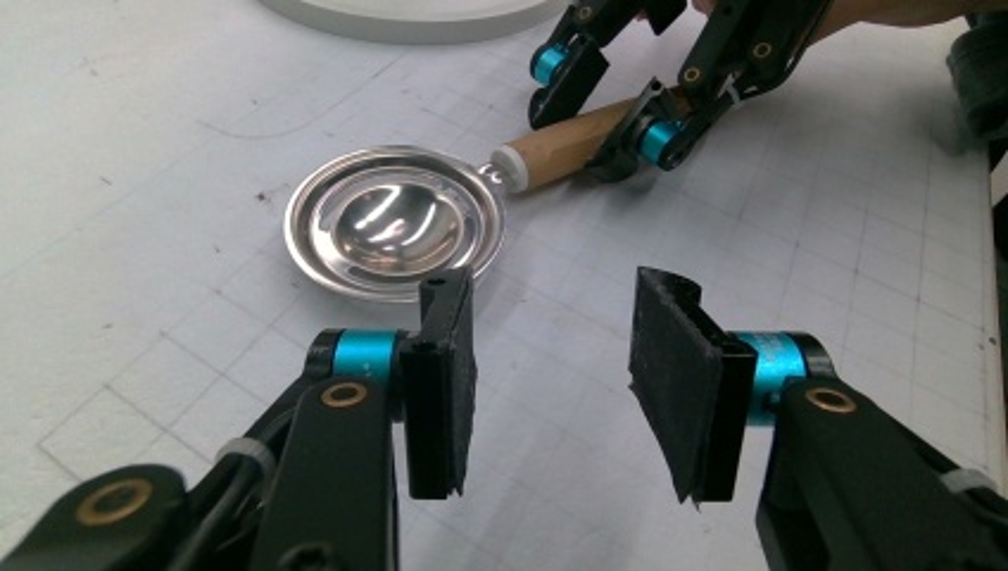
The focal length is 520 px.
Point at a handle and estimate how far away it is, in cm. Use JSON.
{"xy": [547, 155], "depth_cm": 19.5}
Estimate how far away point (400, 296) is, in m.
0.161
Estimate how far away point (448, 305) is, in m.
0.085
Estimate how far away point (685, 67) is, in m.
0.187
